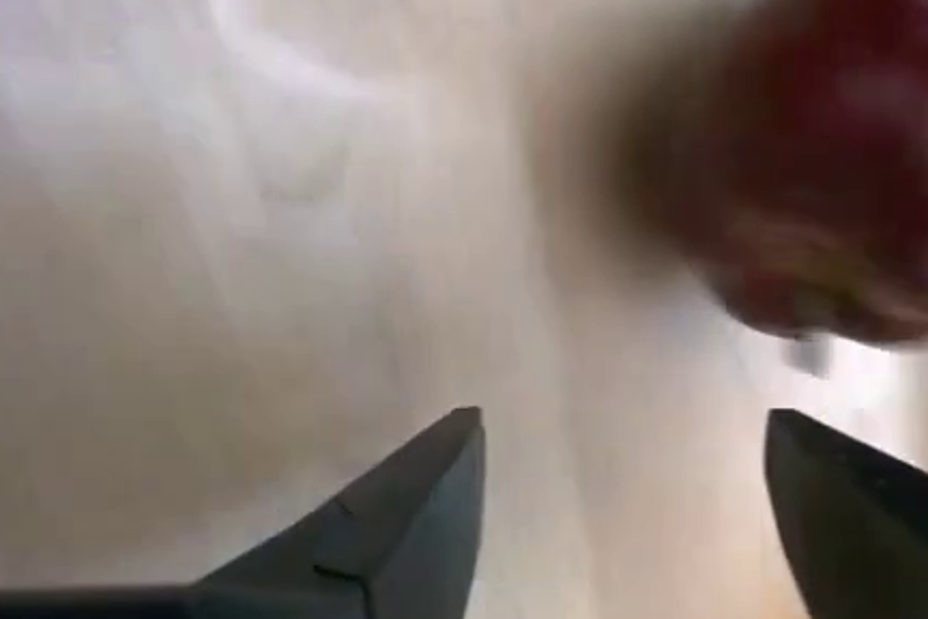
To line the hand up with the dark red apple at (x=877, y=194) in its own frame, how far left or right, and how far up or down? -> right: 3.9 cm, up: 3.5 cm
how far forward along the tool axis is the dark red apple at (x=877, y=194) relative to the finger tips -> ~1.4 cm
